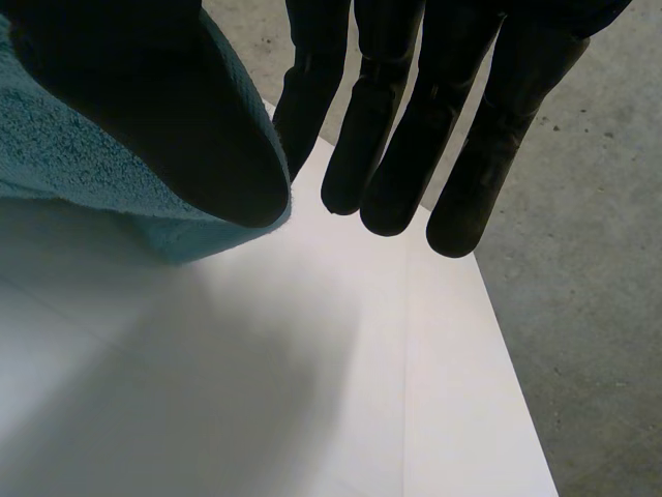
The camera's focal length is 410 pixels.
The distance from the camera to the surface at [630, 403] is 753 millimeters.
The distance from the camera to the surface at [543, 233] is 661 millimeters.
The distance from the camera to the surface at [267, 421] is 183 millimeters.
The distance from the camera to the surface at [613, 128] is 583 millimeters.
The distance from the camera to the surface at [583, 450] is 815 millimeters.
